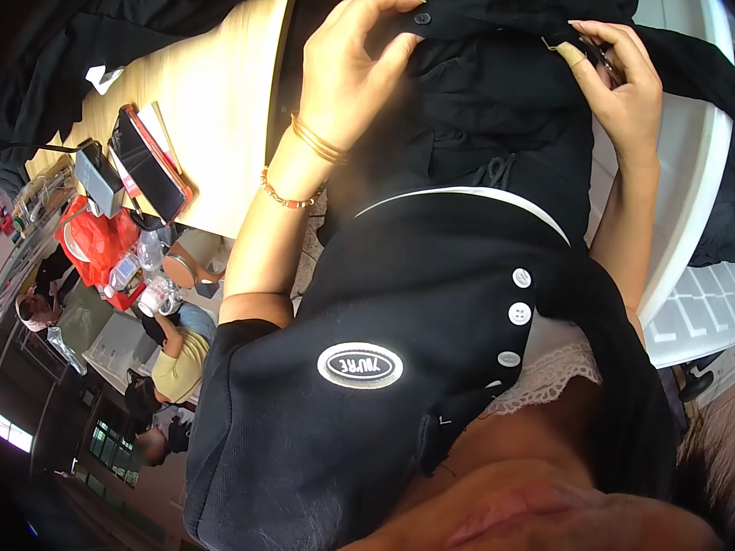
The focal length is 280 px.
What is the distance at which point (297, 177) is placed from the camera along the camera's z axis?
20.8cm

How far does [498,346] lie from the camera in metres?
0.137

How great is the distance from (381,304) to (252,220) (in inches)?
6.54

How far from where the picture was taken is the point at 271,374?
5.15 inches

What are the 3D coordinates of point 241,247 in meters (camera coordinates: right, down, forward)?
(-0.123, -0.027, 0.256)

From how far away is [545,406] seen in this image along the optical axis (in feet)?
0.432

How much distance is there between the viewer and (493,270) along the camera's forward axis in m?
0.155

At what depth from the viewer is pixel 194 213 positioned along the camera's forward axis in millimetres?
309

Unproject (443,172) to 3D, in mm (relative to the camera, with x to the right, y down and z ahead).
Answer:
(72, -99, 251)

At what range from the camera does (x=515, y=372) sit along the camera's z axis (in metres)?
0.125

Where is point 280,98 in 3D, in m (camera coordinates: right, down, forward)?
(-0.086, -0.168, 0.221)

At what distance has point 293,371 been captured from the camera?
0.437 ft

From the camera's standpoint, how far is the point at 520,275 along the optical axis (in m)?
0.152
